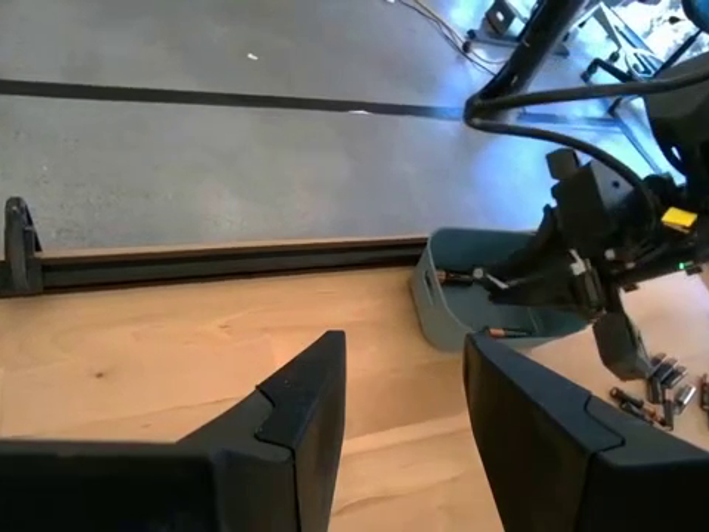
Distance of the spot at pixel column 501, row 265 from the lens? Use centimeters. Just the number. 40.8
How far into the scene is the spot at pixel column 14, row 79, counting from the camera? Use centimeters. Just the number. 149.5
distance from camera to the spot at pixel column 624, row 149? Use centimeters. Just the number. 265.2
Could you estimate how much farther the spot at pixel column 622, row 43 is from the camera than the spot at pixel column 98, row 299? Use centimeters. Just the number. 283.6
I want to know how far the spot at pixel column 551, row 226 is from the spot at pixel column 14, row 79. Use centimeters. Just the number. 176.6
